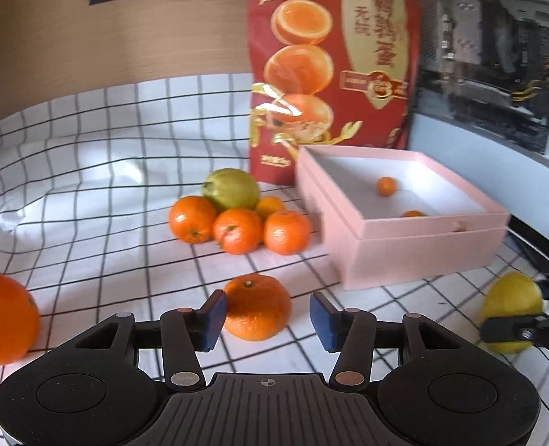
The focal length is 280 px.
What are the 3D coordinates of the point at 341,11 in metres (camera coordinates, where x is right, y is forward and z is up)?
(0.092, 0.290, 0.286)

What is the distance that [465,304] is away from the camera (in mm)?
207

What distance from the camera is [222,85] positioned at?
381 millimetres

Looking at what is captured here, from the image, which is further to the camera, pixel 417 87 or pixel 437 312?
pixel 417 87

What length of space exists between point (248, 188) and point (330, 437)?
0.864 feet

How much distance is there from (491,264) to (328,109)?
28.6 centimetres

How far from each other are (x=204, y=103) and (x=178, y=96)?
0.041 metres

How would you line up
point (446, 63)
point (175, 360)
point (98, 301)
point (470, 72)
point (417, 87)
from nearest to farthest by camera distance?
point (175, 360), point (98, 301), point (470, 72), point (446, 63), point (417, 87)

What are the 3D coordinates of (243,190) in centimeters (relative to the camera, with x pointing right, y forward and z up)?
(-3.2, 28.5, 3.3)

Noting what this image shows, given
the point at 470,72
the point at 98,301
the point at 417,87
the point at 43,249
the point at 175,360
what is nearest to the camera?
the point at 175,360

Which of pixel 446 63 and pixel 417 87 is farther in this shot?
pixel 417 87

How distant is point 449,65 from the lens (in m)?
0.356

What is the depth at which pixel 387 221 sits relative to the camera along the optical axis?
197mm

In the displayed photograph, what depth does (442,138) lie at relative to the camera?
0.376 meters

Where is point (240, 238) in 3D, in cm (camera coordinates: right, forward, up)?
(-3.0, 24.7, -1.3)

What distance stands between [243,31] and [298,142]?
20.1cm

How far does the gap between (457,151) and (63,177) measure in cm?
56.7

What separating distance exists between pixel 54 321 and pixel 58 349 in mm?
172

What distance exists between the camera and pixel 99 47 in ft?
0.922

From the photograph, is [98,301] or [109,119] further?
[109,119]

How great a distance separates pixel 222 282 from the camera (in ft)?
0.758

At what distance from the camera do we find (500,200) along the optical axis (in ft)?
0.968

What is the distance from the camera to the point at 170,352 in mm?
69
